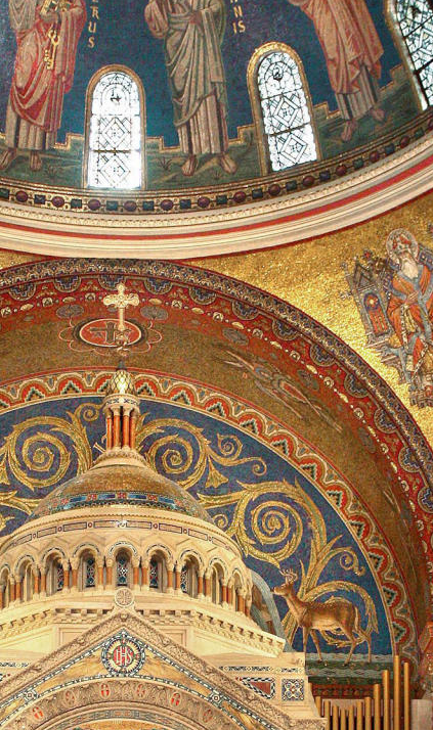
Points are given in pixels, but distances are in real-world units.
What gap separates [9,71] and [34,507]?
7683 millimetres

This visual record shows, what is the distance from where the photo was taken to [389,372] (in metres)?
39.7

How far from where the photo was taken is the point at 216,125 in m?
40.2

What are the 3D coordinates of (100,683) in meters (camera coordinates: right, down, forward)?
(-1.57, 4.33, 32.31)

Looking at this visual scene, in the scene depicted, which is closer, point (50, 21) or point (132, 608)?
point (132, 608)

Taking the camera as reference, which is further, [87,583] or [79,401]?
[79,401]

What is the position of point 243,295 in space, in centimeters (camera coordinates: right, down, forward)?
(44, -114, 3980)

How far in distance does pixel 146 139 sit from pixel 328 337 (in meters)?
4.53

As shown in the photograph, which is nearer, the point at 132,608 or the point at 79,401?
the point at 132,608

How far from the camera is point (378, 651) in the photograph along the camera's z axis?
1636 inches

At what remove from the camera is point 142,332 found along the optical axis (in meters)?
41.3

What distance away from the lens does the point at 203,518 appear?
37039 mm

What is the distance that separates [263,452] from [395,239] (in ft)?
18.4

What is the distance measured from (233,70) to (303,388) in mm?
5478

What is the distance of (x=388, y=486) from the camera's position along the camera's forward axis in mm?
40906

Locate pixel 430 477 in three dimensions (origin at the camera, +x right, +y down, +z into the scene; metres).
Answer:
(3.55, 1.88, 39.88)

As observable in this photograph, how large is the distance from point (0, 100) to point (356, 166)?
6055 mm

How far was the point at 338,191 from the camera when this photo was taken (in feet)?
127

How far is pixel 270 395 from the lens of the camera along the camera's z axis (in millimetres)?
41665

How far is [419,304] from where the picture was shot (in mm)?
38832

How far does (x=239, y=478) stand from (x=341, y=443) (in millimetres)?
2014
